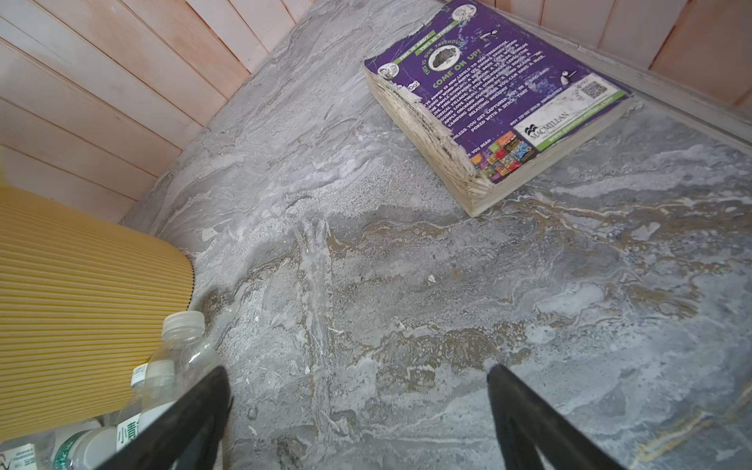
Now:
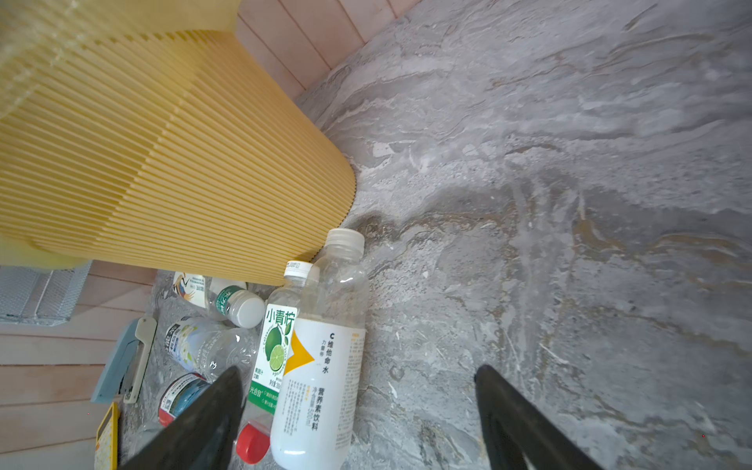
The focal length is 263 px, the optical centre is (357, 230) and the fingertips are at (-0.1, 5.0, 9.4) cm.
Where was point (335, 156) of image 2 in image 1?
[163, 255]
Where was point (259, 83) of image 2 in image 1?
[44, 222]
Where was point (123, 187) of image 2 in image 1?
out of view
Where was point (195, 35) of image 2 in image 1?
out of view
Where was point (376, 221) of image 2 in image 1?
[214, 294]
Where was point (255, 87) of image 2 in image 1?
[40, 227]
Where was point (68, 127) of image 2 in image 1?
out of view
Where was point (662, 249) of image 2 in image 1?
[364, 237]
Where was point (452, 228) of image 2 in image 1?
[266, 274]
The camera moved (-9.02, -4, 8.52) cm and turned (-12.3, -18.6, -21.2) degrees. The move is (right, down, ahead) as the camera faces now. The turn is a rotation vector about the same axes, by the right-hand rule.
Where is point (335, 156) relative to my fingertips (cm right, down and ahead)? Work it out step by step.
Match in image 1: (163, 255)
Lens distortion: small
With the camera's turn undone = (163, 255) rotated by (12.3, 18.6, 21.2) degrees = (281, 151)
Disparity in x = 281 - 335 = -54 px
Pixels from centre = 281 - 357 = -76 px
Depth = (focal length * move right - pixels from centre * move ahead) / disparity = (263 * (-9.02) - (-76) * 8.52) / (-54) = (-2372.26 - (-647.52)) / (-54) = -1724.74 / (-54) = 31.9 cm
Right of the camera: about -2.7 cm
Down from the camera: about -8.3 cm
From the fingertips = (right, down, depth) - fingertips = (-2.7, -8.3, 31.9) - (-0.1, 5.0, 9.4) = (-2.6, -13.3, 22.5) cm
If I closed now, would that point be between the fingertips? no
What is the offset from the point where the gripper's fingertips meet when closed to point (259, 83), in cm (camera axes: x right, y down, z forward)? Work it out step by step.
Match in image 1: (44, 222)
Lens distortion: small
With the camera's turn undone = (44, 222) rotated by (12.3, 18.6, 21.2) degrees = (210, 96)
Disparity in x = 210 - 259 = -49 px
Pixels from centre = 210 - 357 = -147 px
Depth = (focal length * move right - pixels from centre * move ahead) / disparity = (263 * (-9.02) - (-147) * 8.52) / (-49) = (-2372.26 - (-1252.44)) / (-49) = -1119.82 / (-49) = 22.9 cm
Right of the camera: about -8.5 cm
Down from the camera: about -12.0 cm
From the fingertips = (right, down, depth) - fingertips = (-8.5, -12.0, 22.9) - (-0.1, 5.0, 9.4) = (-8.4, -17.0, 13.5) cm
If I closed now, would that point be between the fingertips? no
